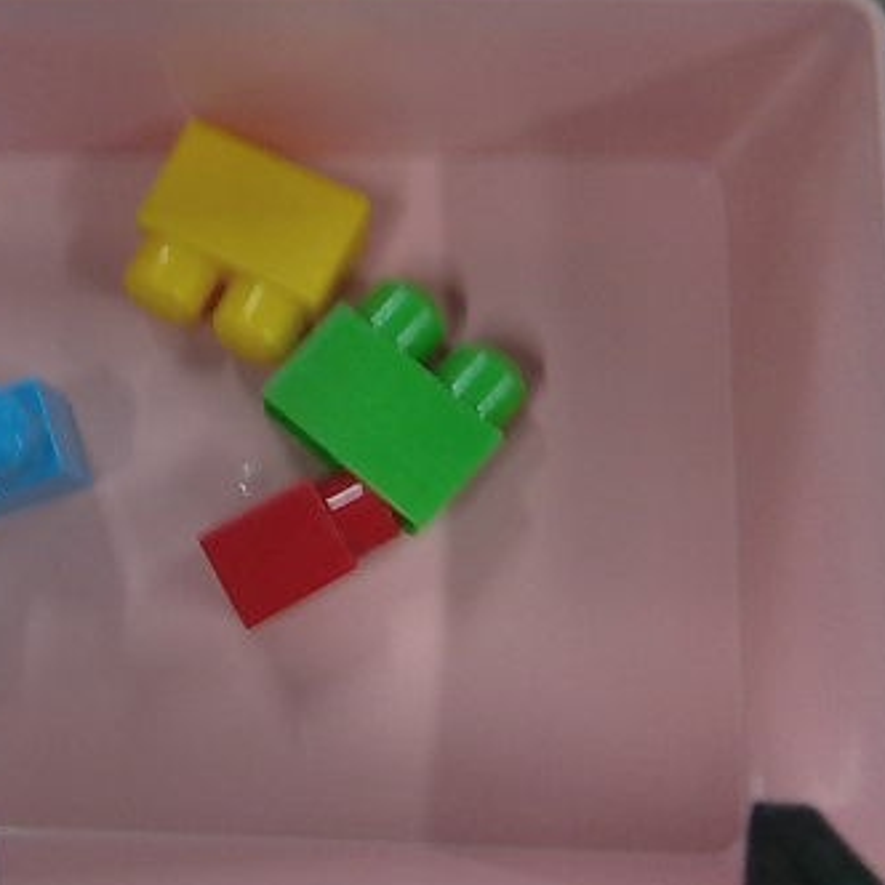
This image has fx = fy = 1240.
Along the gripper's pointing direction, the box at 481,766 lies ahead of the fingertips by 21.4cm.
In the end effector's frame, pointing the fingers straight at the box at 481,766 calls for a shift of 5.3cm to the right and 8.2cm down.
